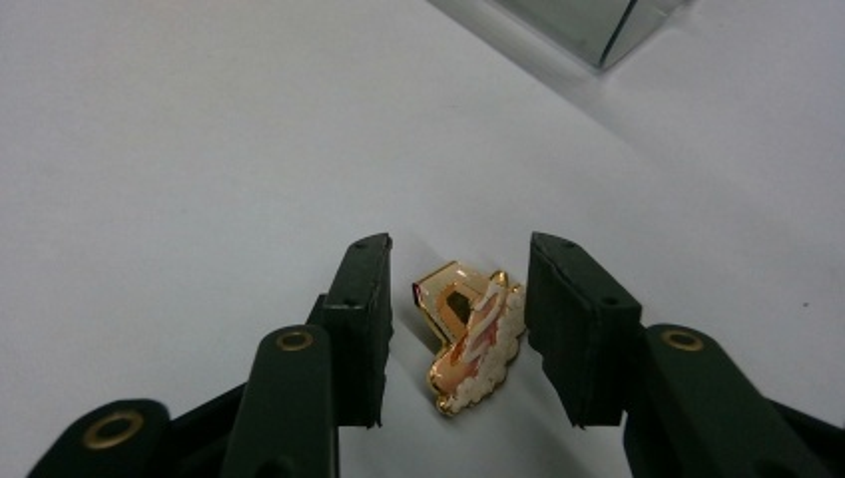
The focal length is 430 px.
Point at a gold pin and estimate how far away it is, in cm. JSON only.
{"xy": [467, 303], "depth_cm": 10.6}
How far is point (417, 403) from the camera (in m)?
0.105
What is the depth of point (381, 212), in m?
0.128
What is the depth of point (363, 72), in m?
0.152
